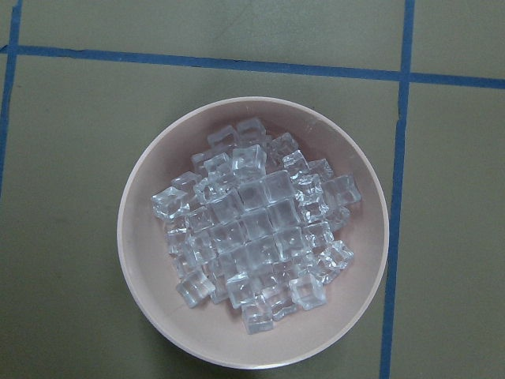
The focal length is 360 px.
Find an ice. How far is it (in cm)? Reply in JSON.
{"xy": [195, 287], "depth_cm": 32.1}
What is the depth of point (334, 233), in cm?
32.2
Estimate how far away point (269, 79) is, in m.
0.37
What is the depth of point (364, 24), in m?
0.37
